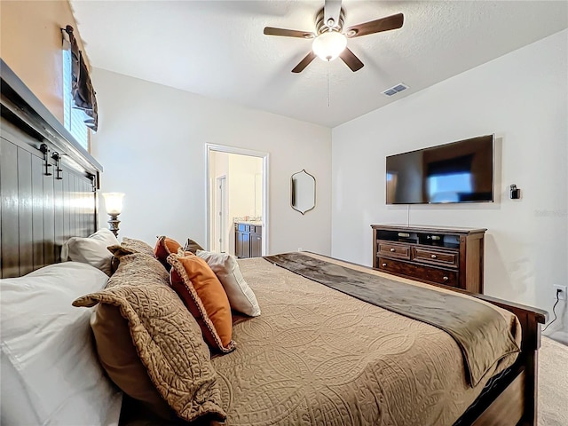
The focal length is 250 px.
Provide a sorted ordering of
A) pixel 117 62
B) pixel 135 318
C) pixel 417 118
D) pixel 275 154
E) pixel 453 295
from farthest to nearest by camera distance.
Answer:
pixel 275 154 > pixel 417 118 > pixel 117 62 > pixel 453 295 > pixel 135 318

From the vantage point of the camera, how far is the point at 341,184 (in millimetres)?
4816

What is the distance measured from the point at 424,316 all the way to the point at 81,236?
6.84 feet

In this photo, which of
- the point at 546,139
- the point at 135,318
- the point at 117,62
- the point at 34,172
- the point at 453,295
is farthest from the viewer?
the point at 117,62

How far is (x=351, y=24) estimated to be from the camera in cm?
228

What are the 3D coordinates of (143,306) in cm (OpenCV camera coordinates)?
(-36, 24, 64)

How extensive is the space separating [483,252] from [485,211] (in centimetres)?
47

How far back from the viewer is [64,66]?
6.42 ft

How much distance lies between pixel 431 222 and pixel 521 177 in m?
1.03

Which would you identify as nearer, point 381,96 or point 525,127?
point 525,127

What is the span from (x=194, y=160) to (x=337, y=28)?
2.47 metres

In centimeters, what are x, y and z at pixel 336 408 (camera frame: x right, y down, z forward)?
(15, 54, 69)

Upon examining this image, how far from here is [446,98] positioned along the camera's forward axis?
3186 mm

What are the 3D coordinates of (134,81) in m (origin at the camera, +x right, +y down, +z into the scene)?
(-1.92, -1.69, 3.19)

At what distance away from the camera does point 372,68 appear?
2918 millimetres

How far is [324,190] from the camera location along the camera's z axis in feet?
16.2

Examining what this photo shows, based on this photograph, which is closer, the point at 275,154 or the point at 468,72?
the point at 468,72

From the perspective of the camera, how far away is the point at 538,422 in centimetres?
142

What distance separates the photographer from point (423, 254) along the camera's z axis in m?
2.91

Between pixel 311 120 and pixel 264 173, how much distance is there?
1.37 m

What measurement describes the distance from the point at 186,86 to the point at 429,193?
3529mm

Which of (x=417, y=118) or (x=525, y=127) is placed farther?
(x=417, y=118)

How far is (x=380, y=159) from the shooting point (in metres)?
4.07
